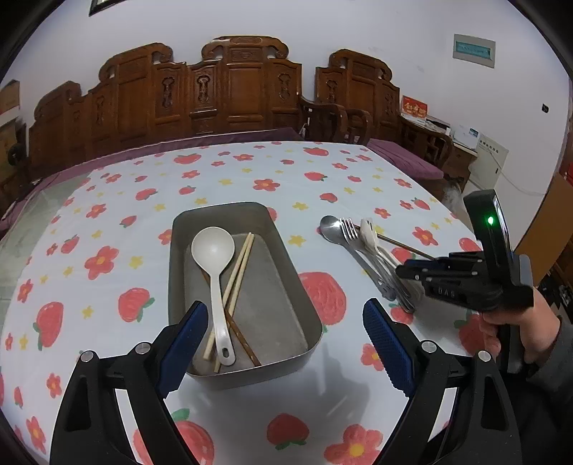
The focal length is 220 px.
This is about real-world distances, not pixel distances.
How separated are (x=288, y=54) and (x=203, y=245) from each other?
4.613ft

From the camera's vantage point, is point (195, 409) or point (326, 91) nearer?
point (195, 409)

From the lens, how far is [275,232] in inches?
10.16

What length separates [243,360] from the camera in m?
0.187

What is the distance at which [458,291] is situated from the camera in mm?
157

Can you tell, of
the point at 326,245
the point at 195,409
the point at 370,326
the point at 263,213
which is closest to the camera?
the point at 370,326

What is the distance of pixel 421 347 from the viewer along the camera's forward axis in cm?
6.8

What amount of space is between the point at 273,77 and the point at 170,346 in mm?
1440

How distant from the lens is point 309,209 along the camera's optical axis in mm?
388

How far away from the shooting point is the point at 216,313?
198 mm

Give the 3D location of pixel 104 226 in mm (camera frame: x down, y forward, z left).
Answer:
(-31, 310, 343)

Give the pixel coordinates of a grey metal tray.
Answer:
(273, 298)

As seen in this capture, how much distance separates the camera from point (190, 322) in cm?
9.2

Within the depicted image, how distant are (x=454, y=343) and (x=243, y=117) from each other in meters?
1.365

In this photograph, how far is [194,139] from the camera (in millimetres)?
1027

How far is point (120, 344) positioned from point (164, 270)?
0.117m

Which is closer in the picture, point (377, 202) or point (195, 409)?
point (195, 409)

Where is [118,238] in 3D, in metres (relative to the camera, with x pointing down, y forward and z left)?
(-0.008, 0.292, 0.281)

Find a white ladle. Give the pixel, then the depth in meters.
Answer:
[213, 250], 0.264 meters
